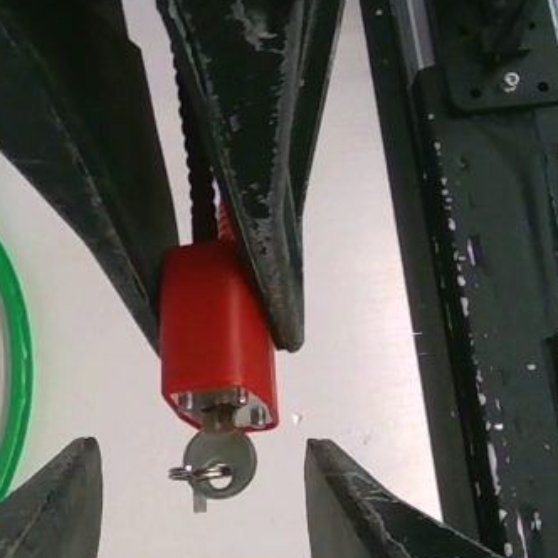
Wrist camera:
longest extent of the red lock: 0.034 m.
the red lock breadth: 0.020 m.
